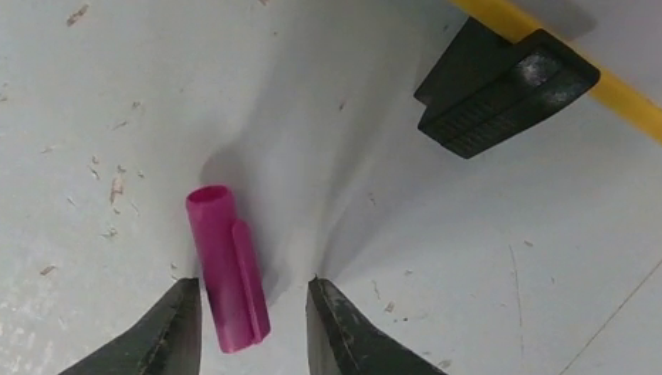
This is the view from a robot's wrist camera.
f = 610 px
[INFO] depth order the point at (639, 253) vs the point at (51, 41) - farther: point at (639, 253)
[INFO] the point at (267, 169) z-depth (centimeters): 14.1
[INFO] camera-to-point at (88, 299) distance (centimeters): 14.7
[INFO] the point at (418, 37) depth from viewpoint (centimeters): 13.4
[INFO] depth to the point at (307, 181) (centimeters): 14.3
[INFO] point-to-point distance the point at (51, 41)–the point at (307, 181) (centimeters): 6.3
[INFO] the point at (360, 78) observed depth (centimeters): 13.5
